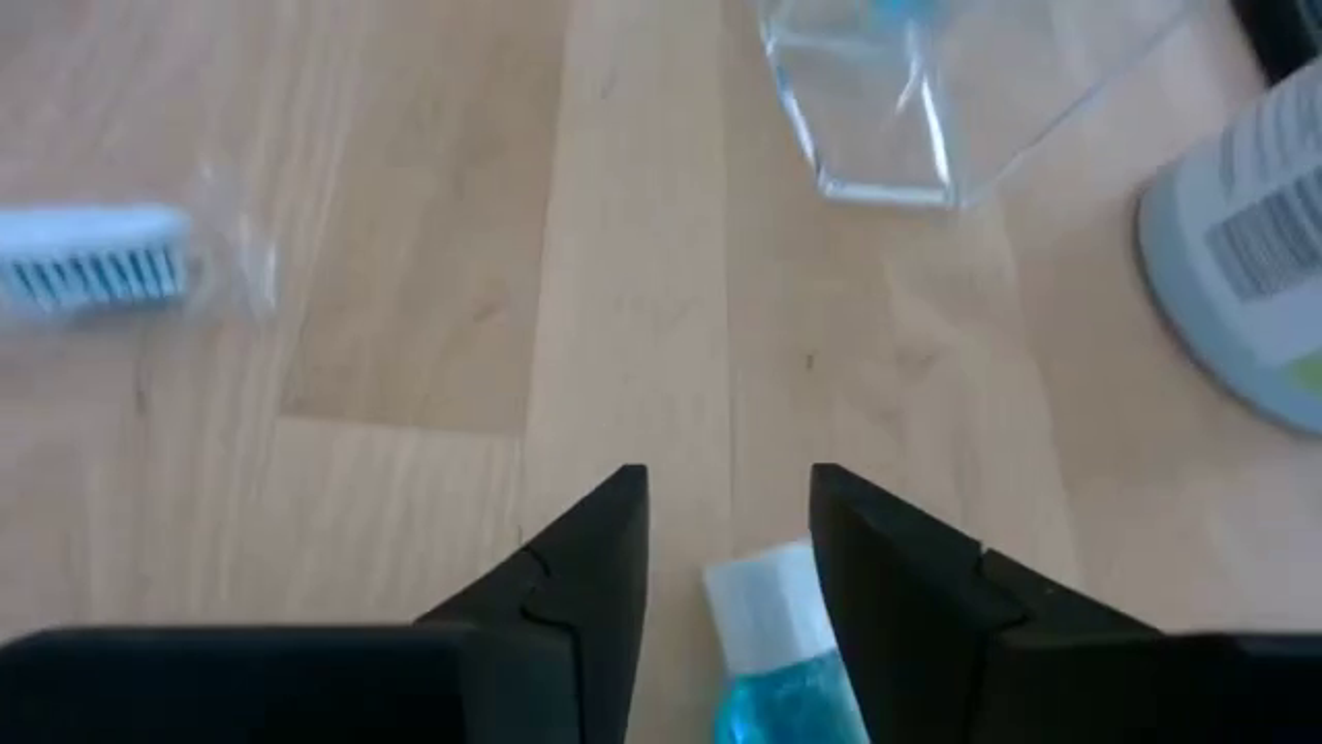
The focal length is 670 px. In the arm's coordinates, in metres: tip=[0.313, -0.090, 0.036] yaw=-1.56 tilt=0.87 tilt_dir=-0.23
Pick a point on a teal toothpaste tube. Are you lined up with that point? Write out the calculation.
Teal toothpaste tube: at (769, 629)
Going straight down, the gripper lands at: (662, 543)
Offset right in the image ≈ 0.017 m
Offset up in the image ≈ -0.018 m
Image right, in the arm's axes = (cos(yaw), sin(yaw)) = (cos(-1.56), sin(-1.56)) = (0.011, -1.000)
Image up, in the arm's axes = (-sin(yaw), cos(yaw)) = (1.000, 0.011)
Move = offset right × image right + offset up × image up = 0.017 × (0.011, -1.000) + (-0.018) × (1.000, 0.011) = (-0.018, -0.017) m
Target = tip + move = (0.313, -0.090) + (-0.018, -0.017) = (0.295, -0.107) m
Distance to move = √((-0.018)² + (-0.017)²) = 0.025 m
Lined up (within 0.02 m)? 0.025 ≥ 0.02, so no
